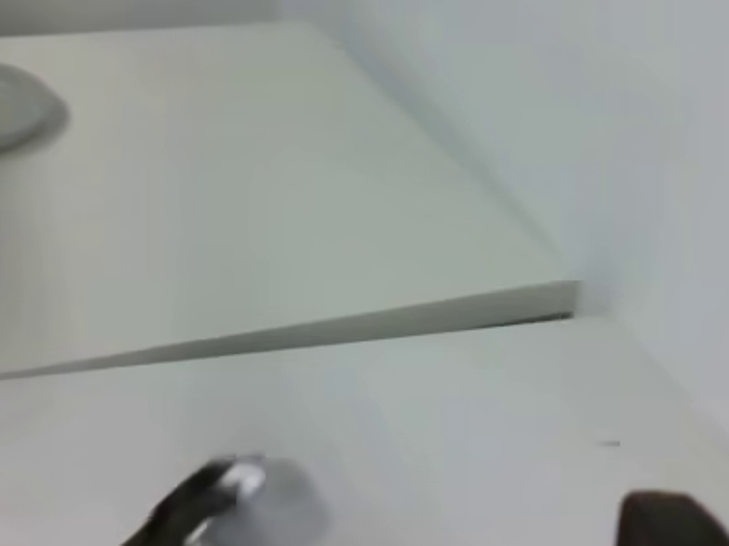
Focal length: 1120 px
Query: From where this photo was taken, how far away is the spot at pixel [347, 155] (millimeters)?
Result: approx. 1126 millimeters
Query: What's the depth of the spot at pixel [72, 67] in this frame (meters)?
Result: approx. 1.258 meters
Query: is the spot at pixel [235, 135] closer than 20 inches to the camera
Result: no
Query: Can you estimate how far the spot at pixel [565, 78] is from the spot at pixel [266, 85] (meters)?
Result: approx. 0.433 meters
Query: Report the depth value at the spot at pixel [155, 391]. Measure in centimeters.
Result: approx. 76.8 centimeters
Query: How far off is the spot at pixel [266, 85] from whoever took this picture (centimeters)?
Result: approx. 125.6 centimeters
